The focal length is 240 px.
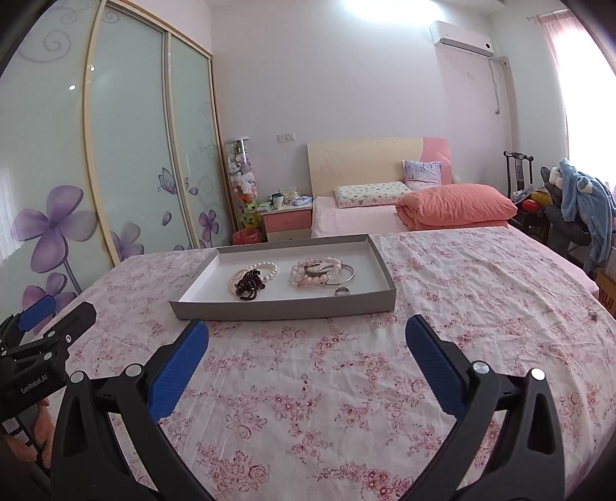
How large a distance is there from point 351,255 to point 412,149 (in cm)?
211.7

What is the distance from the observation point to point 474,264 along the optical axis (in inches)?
14.00

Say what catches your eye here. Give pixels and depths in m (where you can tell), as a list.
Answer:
- shallow grey tray [285, 308]: 0.294 m
- silver ring [342, 290]
- dark red bead bracelet [250, 287]
- cloth-covered table [462, 308]: 0.265 m
- pearl bracelet [270, 265]
- pink bead bracelet [312, 271]

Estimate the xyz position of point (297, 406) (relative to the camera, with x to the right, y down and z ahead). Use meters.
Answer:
(-0.010, 0.144, 0.185)

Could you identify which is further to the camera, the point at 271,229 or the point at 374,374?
the point at 271,229

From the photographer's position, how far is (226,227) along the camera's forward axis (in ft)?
7.483

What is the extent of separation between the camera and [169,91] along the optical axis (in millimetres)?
1213

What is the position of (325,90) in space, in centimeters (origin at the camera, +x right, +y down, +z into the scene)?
(17.4, -155.7, 194.8)

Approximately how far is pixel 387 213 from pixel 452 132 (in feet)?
4.761

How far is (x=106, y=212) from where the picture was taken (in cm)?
84.2

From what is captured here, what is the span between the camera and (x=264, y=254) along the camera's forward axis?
48.6 centimetres

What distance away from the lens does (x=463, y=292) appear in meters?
0.295

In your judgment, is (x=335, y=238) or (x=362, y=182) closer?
(x=335, y=238)

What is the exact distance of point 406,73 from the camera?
1791 mm

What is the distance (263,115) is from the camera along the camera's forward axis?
2072 mm

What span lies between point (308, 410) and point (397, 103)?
2561mm

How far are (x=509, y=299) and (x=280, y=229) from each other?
1998mm

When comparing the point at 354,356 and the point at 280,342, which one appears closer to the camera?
the point at 354,356
